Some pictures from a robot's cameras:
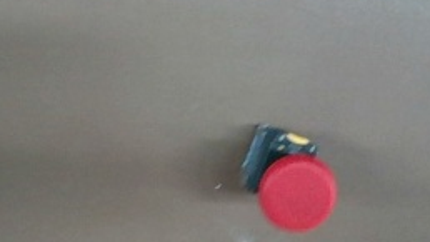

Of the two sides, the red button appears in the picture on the right.
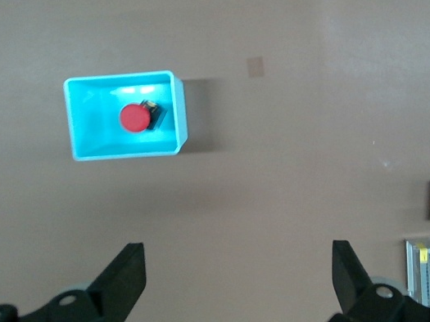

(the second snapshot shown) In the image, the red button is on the left.
